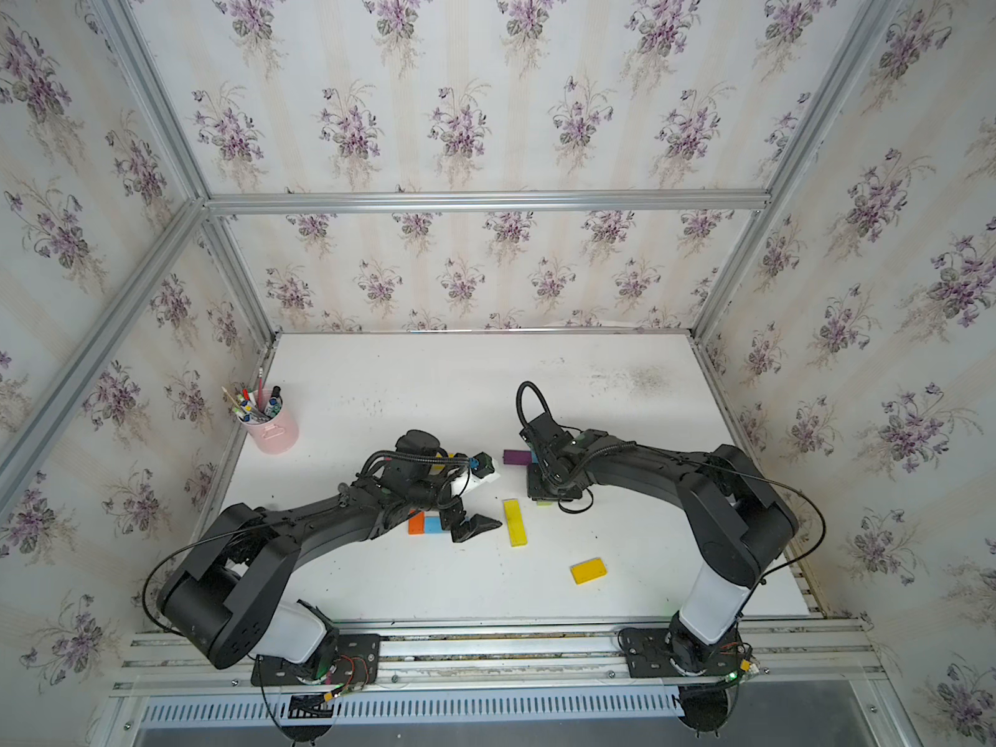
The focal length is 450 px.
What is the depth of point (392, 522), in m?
0.657
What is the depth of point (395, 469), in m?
0.695
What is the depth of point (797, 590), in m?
0.827
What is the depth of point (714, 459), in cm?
52.5
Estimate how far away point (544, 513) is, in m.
0.913
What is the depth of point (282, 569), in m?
0.443
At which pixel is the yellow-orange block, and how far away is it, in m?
(588, 571), 0.839 m
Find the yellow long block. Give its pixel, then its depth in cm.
(517, 530), 88.4 cm
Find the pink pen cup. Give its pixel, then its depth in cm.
(277, 435), 94.8 cm
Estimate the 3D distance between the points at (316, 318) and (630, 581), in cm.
97.8
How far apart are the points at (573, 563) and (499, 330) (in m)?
0.652
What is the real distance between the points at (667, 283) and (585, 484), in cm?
73.6
